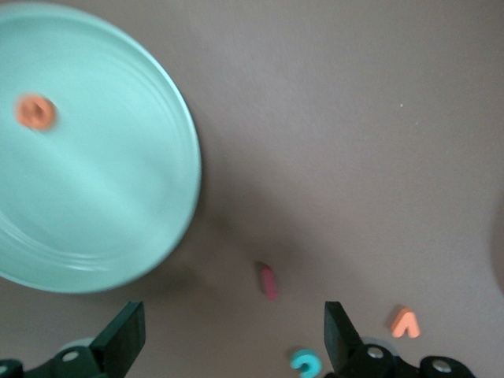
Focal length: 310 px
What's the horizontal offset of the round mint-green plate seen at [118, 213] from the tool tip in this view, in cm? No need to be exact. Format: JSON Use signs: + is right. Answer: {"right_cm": -10}
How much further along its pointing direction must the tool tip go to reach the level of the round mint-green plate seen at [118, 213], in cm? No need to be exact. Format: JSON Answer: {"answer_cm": 8}
